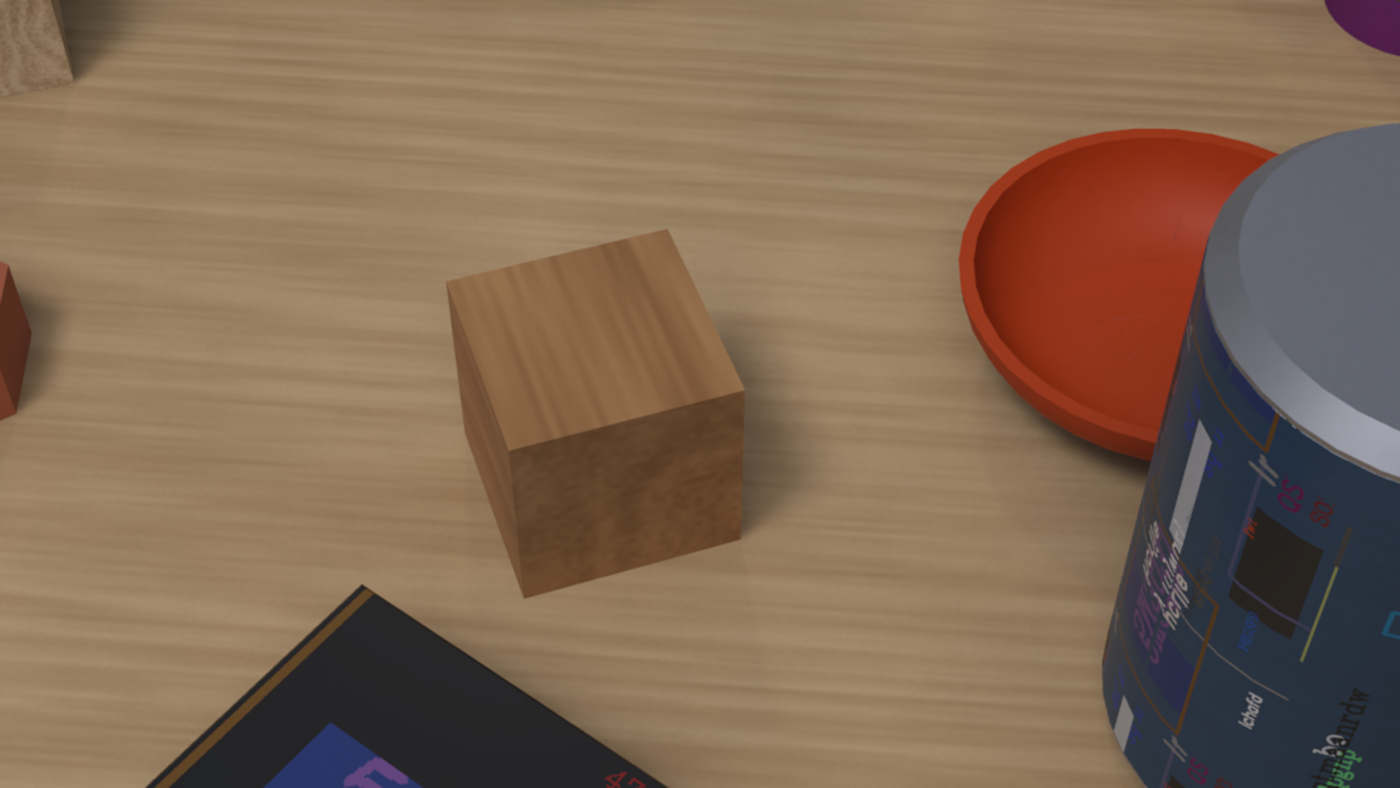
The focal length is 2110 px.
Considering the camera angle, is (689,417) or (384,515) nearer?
(689,417)

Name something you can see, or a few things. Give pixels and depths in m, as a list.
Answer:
- block [599,410]: 0.368 m

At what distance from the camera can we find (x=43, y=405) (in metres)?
0.426

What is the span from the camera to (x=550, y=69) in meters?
0.496

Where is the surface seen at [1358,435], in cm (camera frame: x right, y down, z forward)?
(8.7, 0.5, 27.9)

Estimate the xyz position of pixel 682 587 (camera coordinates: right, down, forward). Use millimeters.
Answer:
(-3, 36, 396)

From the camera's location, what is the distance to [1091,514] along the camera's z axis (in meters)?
0.408

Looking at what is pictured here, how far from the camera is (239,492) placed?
0.411m

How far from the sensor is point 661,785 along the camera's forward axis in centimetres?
33.5

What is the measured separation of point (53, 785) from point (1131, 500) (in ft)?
0.677

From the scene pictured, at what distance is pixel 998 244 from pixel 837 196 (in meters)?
0.046

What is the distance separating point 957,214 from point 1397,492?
0.639 ft

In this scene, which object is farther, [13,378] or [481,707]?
[13,378]

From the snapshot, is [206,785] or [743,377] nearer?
[206,785]

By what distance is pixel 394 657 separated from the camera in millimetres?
351

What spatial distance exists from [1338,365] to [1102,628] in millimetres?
116

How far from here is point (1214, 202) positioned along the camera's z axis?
44.9 cm

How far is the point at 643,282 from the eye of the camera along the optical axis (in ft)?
1.276
